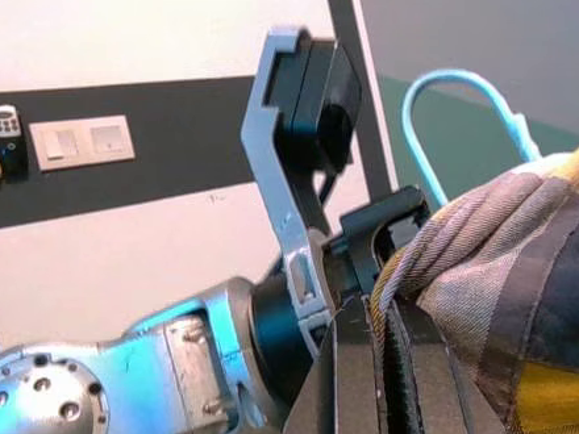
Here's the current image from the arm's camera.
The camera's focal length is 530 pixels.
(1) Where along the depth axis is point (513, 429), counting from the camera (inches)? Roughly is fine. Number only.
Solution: 4
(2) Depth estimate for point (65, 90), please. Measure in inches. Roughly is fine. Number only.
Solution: 36
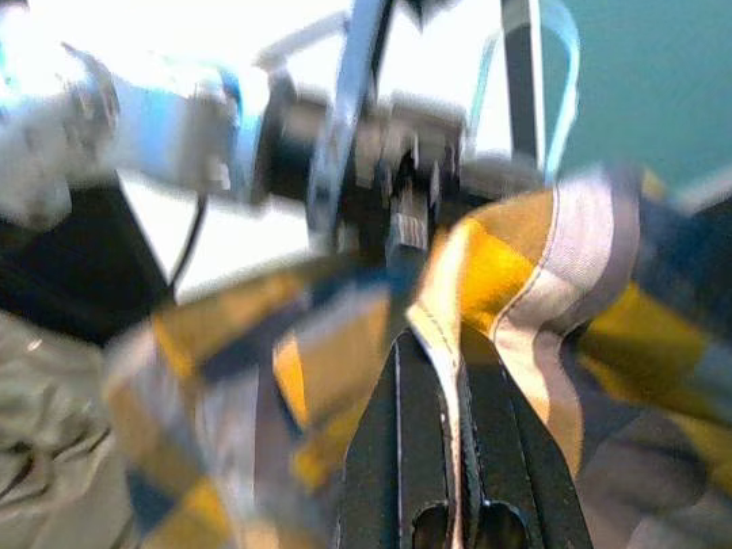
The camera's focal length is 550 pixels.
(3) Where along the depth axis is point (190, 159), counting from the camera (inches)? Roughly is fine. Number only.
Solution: 8
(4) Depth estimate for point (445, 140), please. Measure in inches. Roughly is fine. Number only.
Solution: 7
